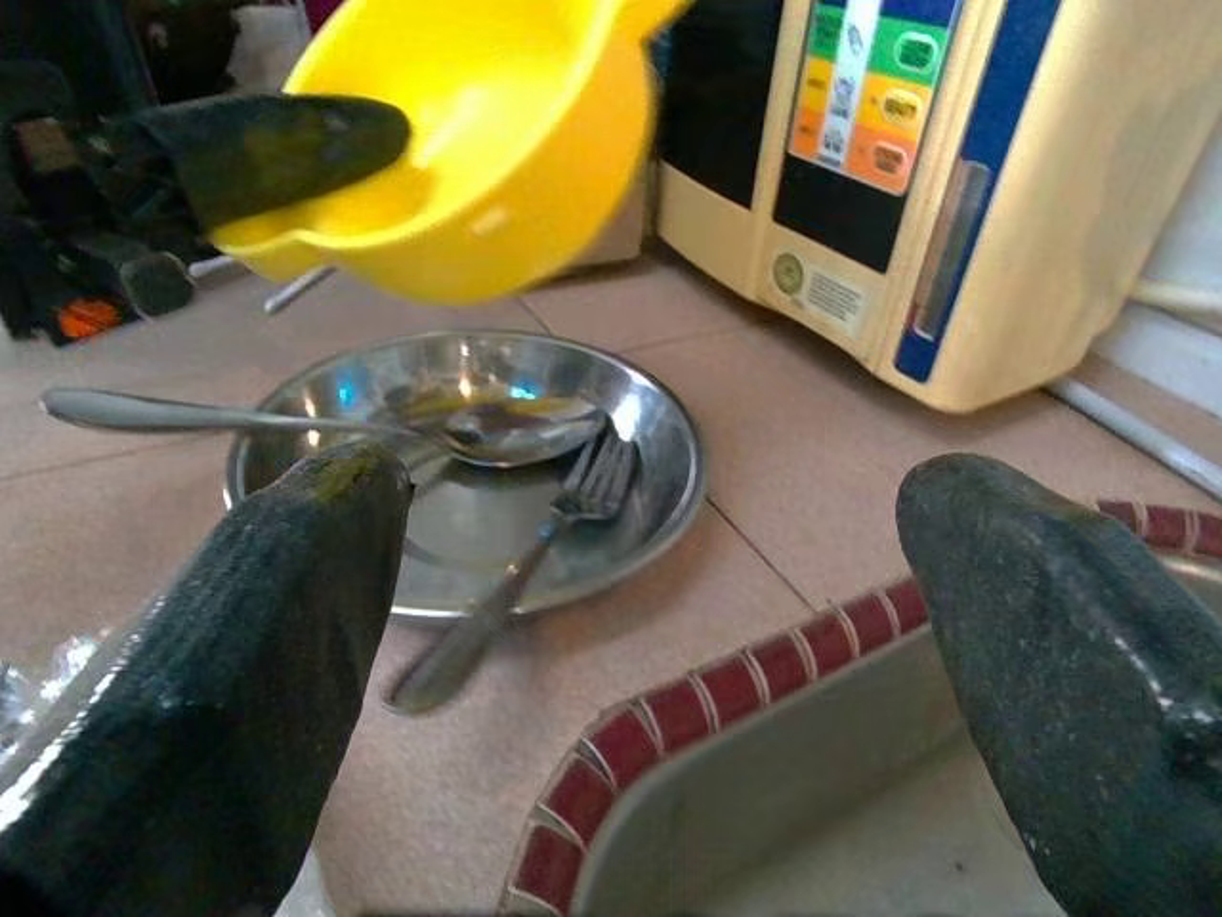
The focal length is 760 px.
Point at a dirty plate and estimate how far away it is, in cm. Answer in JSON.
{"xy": [472, 520], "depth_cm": 28.1}
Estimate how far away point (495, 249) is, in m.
0.18
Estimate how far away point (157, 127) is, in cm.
18.3
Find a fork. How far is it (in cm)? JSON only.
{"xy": [592, 495], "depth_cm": 28.6}
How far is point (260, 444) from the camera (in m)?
0.27
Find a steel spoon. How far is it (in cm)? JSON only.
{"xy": [516, 430], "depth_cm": 31.3}
